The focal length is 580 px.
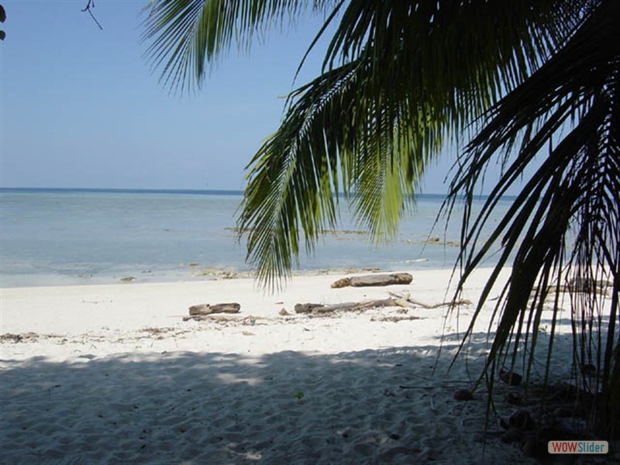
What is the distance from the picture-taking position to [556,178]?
1.97 metres

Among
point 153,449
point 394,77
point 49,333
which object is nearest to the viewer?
point 394,77

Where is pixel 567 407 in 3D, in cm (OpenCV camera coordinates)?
(160, 109, 362)

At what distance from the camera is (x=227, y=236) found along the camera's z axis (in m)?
27.7

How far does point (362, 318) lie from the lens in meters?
7.93

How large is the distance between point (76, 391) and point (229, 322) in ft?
10.9

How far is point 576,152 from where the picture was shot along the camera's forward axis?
199 centimetres

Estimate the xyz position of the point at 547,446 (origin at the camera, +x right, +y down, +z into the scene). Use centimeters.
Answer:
(127, 114, 312)

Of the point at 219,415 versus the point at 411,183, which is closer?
the point at 219,415

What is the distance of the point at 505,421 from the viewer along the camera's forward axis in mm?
3584

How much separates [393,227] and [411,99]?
2304 millimetres

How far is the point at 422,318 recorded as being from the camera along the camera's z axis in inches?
308

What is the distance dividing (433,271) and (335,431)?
1269cm

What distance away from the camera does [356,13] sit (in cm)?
246

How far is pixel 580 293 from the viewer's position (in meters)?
2.18

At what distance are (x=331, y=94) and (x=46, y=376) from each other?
3.48 m

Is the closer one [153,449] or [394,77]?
[394,77]

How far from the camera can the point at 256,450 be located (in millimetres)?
3430

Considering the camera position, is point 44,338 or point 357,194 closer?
point 357,194

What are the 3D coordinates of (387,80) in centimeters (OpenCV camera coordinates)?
(38, -75, 289)

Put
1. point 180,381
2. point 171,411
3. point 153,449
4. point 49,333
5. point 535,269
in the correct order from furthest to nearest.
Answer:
point 49,333 → point 180,381 → point 171,411 → point 153,449 → point 535,269

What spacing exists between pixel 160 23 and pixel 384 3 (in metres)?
1.41

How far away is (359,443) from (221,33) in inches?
98.3
